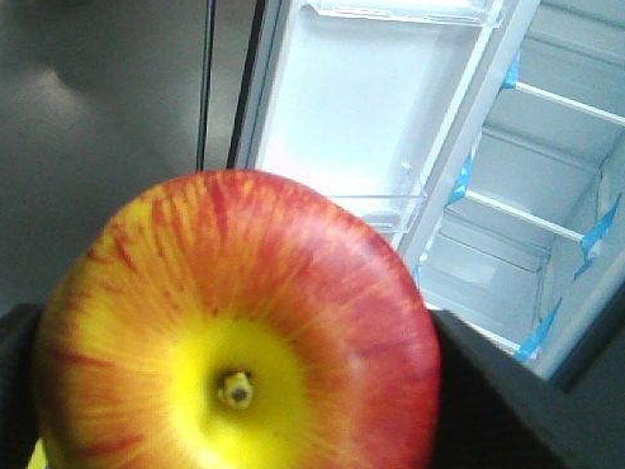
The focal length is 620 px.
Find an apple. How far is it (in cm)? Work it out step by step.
Location: (236, 366)
Endpoints: (36, 344), (436, 344)
Apparent size = 436 − 36 = 400 px
True size ≈ 6.3 cm
Distance from the camera = focal length × true size ÷ apparent size = 620 × 6.3 ÷ 400 = 9.8 cm
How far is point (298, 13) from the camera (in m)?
0.847
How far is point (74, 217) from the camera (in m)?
2.018
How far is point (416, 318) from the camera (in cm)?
10.0
